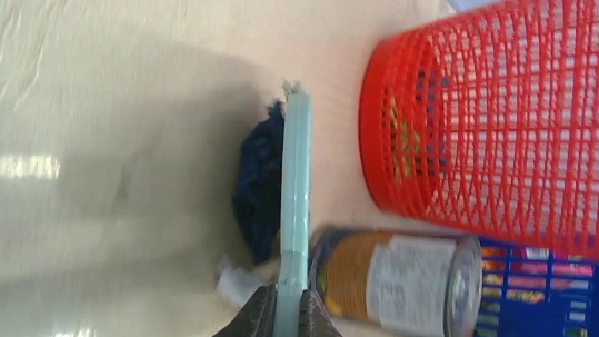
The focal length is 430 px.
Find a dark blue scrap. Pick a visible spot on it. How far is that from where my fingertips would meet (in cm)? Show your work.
Where the fingertips would meet: at (287, 297), depth ≈ 14.8 cm
Dark blue scrap: at (258, 188), depth ≈ 23.6 cm
Forward = object depth - fingertip depth = 23.6 - 14.8 = 8.8 cm
Right of the fingertips ≈ -2.1 cm
Down from the fingertips ≈ -4.5 cm
Distance = sqrt(forward^2 + right^2 + down^2) = sqrt(8.8^2 + (-2.1)^2 + (-4.5)^2) = 10.1 cm
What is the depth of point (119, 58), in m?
0.182
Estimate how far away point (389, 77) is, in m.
0.359
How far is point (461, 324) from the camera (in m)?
0.273
